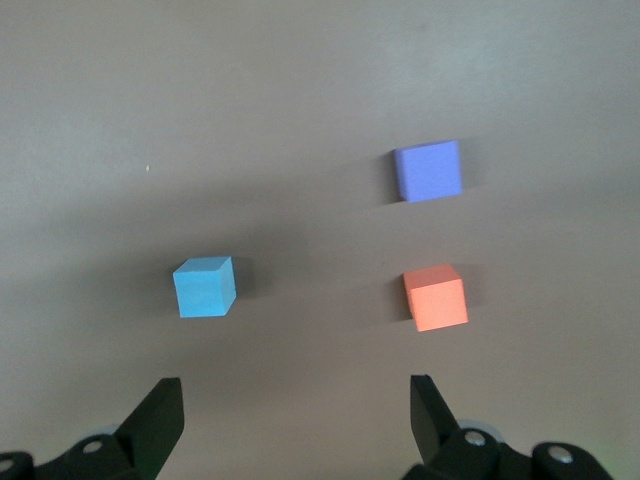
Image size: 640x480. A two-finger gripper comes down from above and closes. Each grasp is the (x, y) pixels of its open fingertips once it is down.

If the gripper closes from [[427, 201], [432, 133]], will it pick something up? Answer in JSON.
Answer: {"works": true}

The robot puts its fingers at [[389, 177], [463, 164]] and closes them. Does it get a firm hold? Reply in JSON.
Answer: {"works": true}

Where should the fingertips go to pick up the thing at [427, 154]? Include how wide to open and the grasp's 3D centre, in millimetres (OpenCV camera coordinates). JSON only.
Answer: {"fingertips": [[391, 175], [460, 162]], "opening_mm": 83, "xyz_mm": [123, -86, 459]}

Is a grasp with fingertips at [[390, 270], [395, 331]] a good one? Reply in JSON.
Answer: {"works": false, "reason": "misses"}

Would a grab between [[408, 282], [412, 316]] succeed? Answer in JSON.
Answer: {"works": false, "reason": "too_narrow"}

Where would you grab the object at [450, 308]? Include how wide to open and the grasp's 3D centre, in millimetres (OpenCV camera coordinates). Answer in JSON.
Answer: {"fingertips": [[401, 302], [465, 288]], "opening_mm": 85, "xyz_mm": [144, 71, 505]}

